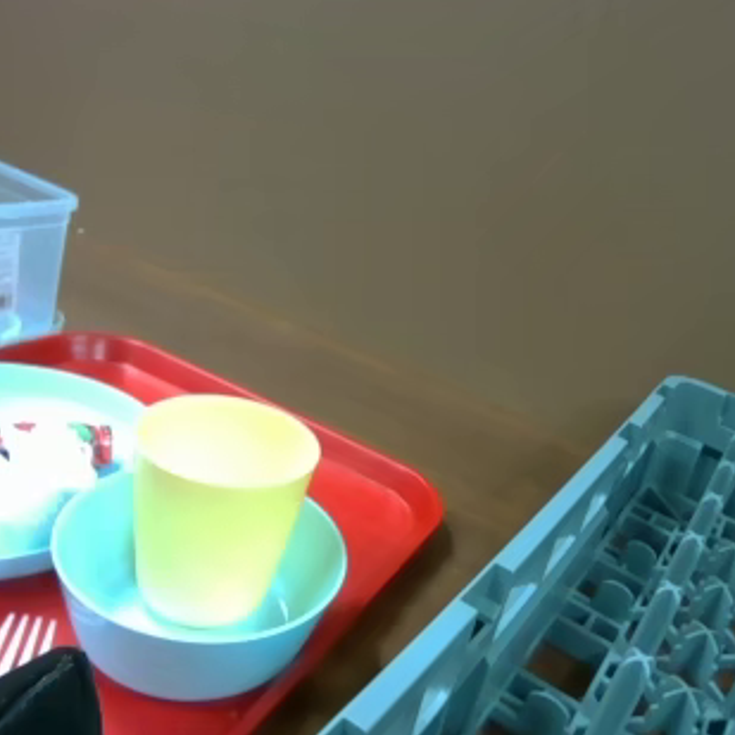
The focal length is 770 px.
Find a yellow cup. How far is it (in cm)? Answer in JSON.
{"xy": [229, 453], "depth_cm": 33.9}
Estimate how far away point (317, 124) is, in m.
0.645
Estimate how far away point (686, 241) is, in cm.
56.4
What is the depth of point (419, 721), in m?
0.245
